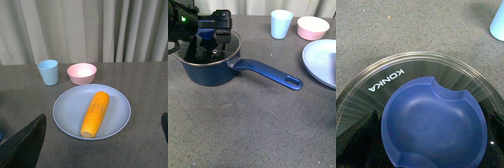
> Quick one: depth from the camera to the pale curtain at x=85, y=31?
approx. 622 millimetres
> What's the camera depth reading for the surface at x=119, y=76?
approx. 589 millimetres
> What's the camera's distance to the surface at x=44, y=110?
approx. 441 millimetres
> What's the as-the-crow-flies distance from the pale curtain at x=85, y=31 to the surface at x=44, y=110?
approx. 386 millimetres
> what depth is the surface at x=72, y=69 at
approx. 585 millimetres
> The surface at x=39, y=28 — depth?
approx. 620 millimetres
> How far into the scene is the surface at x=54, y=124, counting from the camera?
approx. 391 millimetres
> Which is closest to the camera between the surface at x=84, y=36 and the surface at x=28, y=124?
the surface at x=28, y=124
